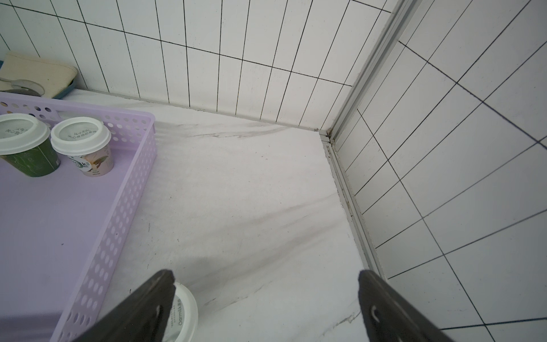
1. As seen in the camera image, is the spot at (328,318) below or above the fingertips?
below
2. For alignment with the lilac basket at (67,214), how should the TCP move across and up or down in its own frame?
left: 30.8 cm; down: 10.0 cm
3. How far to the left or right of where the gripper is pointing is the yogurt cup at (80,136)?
left: 29.7 cm
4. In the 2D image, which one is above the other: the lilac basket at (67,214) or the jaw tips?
the lilac basket at (67,214)
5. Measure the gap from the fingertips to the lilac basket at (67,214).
36.6 cm
